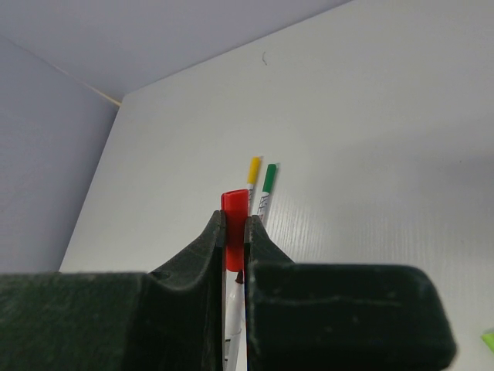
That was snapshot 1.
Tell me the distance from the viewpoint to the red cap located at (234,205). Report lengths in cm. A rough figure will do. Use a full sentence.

Looking through the camera, the red cap located at (234,205) is about 14 cm away.

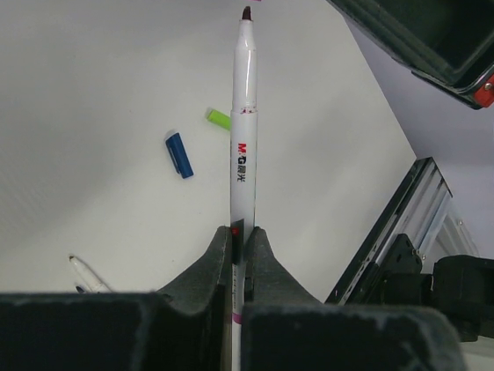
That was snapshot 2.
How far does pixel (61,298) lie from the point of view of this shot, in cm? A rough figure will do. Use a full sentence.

The estimated depth of pixel (61,298) from the camera is 4 cm.

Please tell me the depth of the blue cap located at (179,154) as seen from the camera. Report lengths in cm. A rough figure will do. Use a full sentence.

Along the camera's viewing axis, the blue cap located at (179,154) is 32 cm out.

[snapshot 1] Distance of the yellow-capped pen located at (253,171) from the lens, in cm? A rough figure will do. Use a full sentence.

The distance from the camera to the yellow-capped pen located at (253,171) is 44 cm.

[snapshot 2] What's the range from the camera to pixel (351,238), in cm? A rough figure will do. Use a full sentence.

From where the picture was taken, pixel (351,238) is about 45 cm away.

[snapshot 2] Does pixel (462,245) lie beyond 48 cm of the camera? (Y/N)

Y

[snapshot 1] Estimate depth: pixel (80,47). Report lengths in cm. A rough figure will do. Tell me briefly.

The range from the camera to pixel (80,47) is 68 cm.

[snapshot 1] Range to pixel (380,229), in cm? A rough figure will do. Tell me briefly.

In camera coordinates, pixel (380,229) has a depth of 32 cm.

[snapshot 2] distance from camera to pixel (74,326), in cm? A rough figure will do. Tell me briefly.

The distance from the camera to pixel (74,326) is 3 cm.

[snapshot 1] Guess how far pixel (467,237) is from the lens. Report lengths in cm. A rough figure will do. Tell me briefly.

Looking through the camera, pixel (467,237) is about 27 cm away.

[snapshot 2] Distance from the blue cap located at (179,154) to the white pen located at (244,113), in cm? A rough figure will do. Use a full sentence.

The actual distance between the white pen located at (244,113) and the blue cap located at (179,154) is close to 21 cm.

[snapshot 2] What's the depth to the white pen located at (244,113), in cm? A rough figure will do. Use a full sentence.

Looking through the camera, the white pen located at (244,113) is about 12 cm away.

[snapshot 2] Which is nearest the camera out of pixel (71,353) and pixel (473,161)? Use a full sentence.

Checking pixel (71,353) against pixel (473,161), the one with less depth is pixel (71,353).

